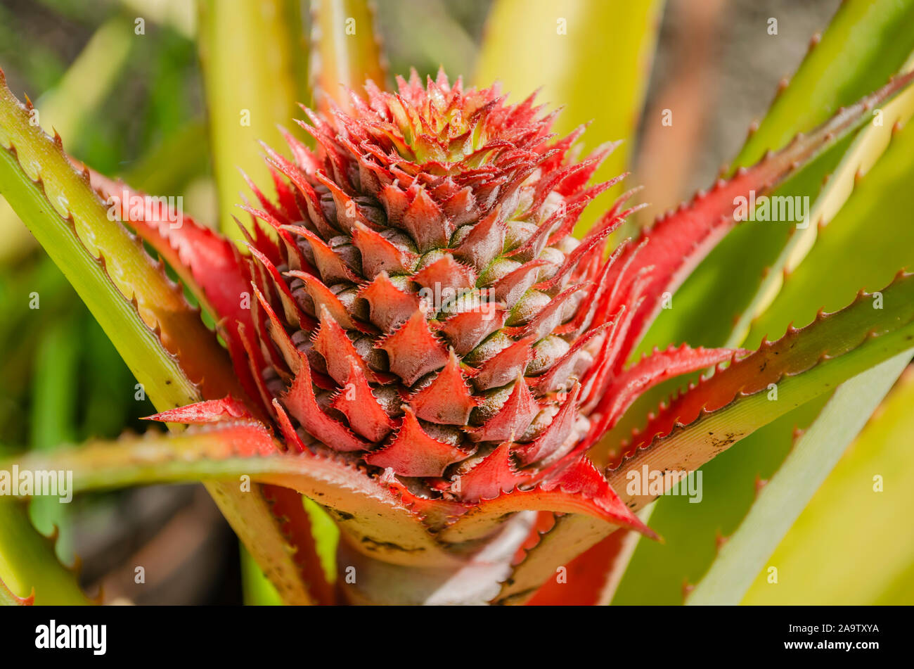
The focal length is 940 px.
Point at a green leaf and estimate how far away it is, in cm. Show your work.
Pixel: (796, 483)
Edges: (704, 602), (905, 352)
Size in the image = √((905 − 704)² + (602 − 352)²) = 321 px
True size ≈ 9.9 cm
Distance = focal length × true size ÷ size in the image = 940 × 9.9 ÷ 321 = 29.0 cm
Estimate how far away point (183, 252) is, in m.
0.29
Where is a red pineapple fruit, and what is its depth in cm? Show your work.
Pixel: (450, 314)
Edges: (164, 418), (905, 84)
Size in the image = √((905 − 164)² + (418 − 84)²) = 813 px
True size ≈ 22.1 cm
Distance = focal length × true size ÷ size in the image = 940 × 22.1 ÷ 813 = 25.6 cm
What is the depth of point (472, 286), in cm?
25.1
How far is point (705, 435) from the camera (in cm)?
24.2
